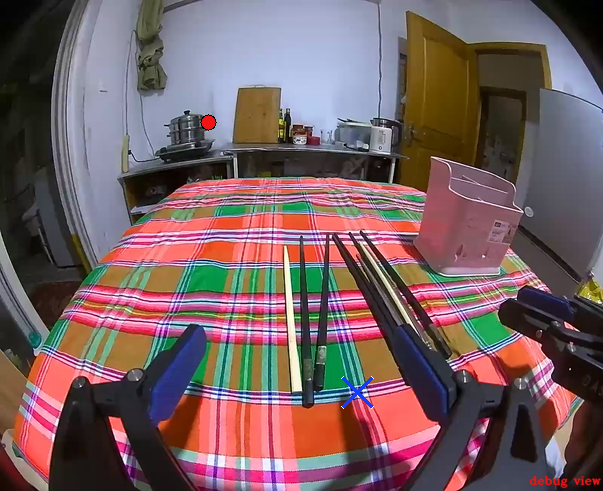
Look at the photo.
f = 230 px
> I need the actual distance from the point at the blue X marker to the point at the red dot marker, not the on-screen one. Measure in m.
It's about 1.768 m.
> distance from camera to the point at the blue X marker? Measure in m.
Estimated at 0.144 m.
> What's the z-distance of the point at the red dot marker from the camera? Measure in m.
That's 1.367 m.
